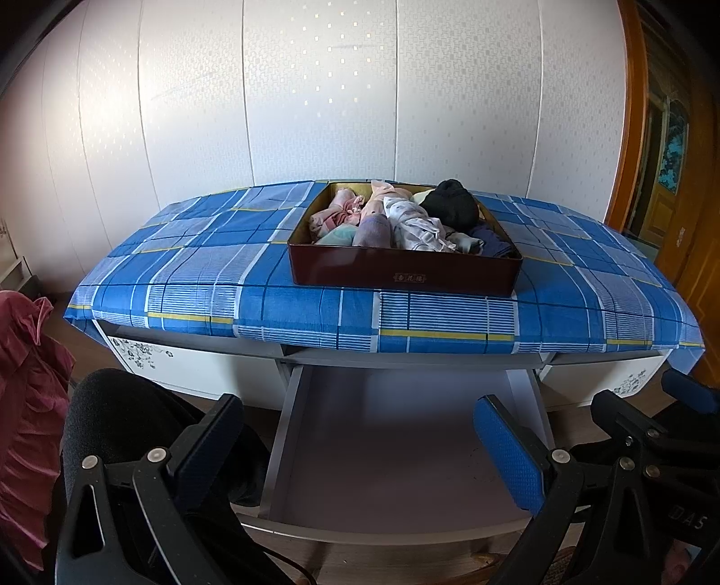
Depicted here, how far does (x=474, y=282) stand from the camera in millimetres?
293

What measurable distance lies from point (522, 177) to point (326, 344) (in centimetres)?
71.4

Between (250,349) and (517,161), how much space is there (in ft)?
2.60

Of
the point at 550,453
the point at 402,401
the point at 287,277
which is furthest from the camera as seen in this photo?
the point at 402,401

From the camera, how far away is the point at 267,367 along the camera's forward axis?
446mm

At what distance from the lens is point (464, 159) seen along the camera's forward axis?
61.1cm

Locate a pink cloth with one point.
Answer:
(27, 405)

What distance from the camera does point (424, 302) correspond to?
0.31 meters

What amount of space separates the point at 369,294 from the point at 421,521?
337 millimetres

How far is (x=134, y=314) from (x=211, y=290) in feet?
0.53

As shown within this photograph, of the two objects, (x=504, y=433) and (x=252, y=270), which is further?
(x=252, y=270)

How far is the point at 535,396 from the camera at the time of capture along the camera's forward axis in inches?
15.54

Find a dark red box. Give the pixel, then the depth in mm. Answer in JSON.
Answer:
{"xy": [405, 269], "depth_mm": 290}

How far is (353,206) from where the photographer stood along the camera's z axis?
427mm

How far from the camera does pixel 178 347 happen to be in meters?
0.44

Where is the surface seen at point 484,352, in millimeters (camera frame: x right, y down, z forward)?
(148, 48, 298)

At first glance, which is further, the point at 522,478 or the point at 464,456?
the point at 464,456

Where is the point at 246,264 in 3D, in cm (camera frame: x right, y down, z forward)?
(-15.5, -6.5, 35.8)

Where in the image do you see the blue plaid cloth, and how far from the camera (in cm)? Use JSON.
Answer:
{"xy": [202, 266], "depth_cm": 36.1}

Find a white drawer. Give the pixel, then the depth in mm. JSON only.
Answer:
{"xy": [396, 441], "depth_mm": 423}

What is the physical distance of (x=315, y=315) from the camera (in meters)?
0.31
